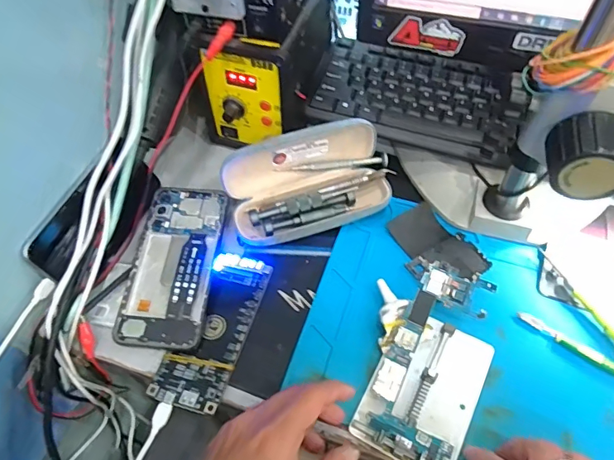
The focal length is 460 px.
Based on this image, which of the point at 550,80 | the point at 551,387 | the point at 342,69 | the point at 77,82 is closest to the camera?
the point at 550,80

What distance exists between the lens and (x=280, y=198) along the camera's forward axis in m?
0.47

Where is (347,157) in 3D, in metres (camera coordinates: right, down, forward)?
(0.043, -0.076, 0.484)

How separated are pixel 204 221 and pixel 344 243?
138 millimetres

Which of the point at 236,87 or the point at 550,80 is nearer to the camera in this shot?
the point at 550,80

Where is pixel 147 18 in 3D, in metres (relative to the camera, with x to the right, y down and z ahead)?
(-0.107, -0.141, 0.308)

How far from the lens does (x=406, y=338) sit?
1.232 feet

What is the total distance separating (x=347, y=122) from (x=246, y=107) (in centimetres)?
10.8

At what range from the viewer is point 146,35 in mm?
314

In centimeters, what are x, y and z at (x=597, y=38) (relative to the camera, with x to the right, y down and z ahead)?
(18.9, -12.5, 30.0)

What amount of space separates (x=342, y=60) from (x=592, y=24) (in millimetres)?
276

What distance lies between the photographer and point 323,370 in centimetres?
38.6

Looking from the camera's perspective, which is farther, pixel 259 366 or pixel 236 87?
pixel 236 87

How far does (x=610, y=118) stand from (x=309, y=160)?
0.27 metres

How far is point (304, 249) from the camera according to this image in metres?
0.45

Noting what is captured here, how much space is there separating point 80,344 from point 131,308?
0.05m

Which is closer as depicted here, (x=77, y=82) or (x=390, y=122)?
(x=77, y=82)

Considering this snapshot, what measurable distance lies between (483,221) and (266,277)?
0.702ft

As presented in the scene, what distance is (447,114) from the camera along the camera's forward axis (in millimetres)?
474

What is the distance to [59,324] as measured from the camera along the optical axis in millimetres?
371

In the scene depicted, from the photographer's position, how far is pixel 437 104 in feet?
1.59

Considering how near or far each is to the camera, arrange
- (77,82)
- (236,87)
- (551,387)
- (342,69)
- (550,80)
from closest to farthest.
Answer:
(550,80) < (551,387) < (77,82) < (236,87) < (342,69)

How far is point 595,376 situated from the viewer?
37.6 centimetres
